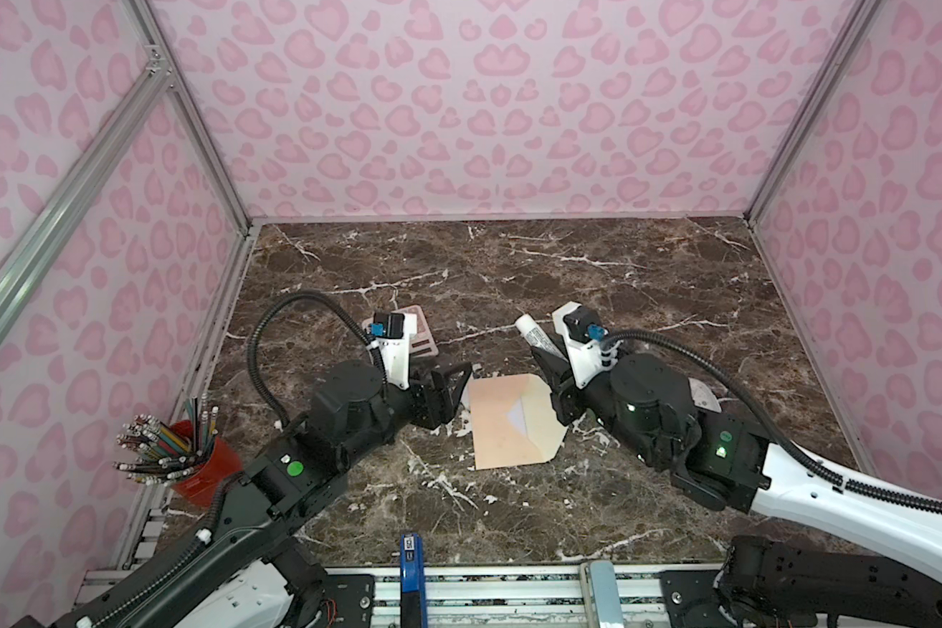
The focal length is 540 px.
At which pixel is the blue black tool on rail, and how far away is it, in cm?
(411, 552), 75.6 cm
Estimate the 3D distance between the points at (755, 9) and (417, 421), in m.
0.876
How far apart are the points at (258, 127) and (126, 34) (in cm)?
26.8
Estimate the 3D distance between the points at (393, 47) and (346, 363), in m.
0.635
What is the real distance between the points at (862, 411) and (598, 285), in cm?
50.6
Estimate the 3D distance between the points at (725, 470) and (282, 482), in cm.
42.7
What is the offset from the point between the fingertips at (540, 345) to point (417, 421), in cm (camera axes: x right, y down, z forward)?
-15.7, 8.7, -5.0
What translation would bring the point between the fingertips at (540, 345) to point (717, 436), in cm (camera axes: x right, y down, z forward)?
15.0, 6.2, -18.4
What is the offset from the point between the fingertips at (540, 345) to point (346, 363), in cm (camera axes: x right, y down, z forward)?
-22.4, -0.1, -13.7
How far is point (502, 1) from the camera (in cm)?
90.9
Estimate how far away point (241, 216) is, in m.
1.237
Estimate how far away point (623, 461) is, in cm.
88.0
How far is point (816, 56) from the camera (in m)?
0.976
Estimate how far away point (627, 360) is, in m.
0.534
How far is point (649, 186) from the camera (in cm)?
121.3
